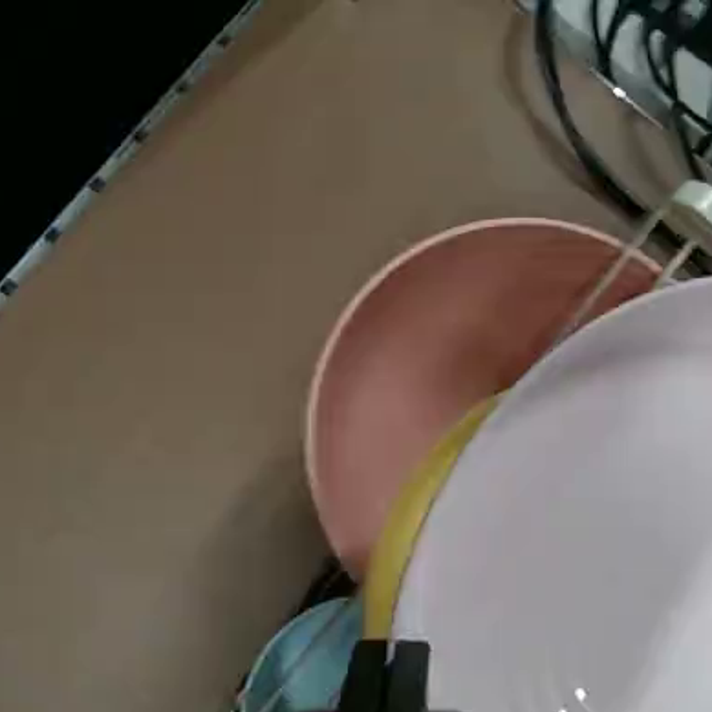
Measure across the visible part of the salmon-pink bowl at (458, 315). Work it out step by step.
Actual size ≈ 15.5 cm
Edges: (311, 491), (538, 217)
Size in the image = sqrt((538 - 311)^2 + (491 - 217)^2) = 356 px
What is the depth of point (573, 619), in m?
0.17
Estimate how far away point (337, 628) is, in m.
0.35
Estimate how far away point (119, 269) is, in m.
0.42
